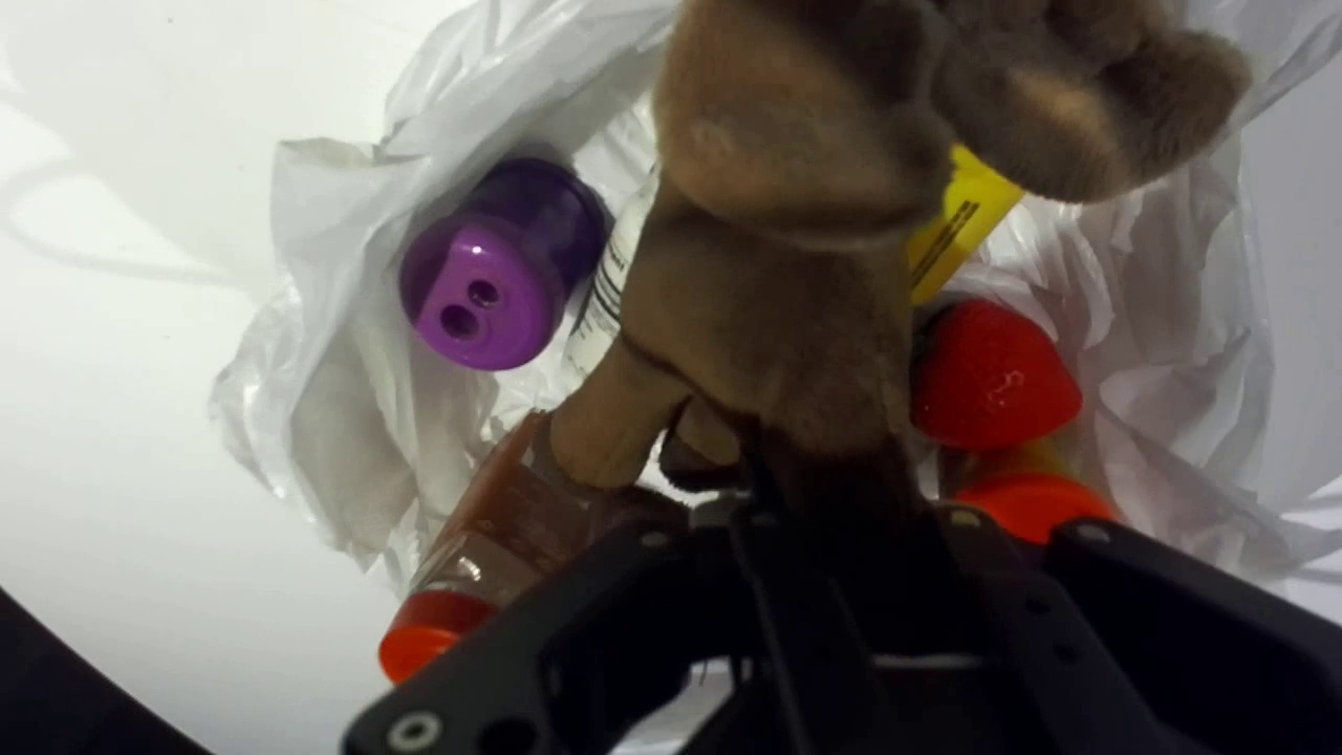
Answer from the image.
the purple container width estimate: 3.8 centimetres
sensor-to-white bottle distance: 22.2 centimetres
length of the purple container: 6.5 centimetres
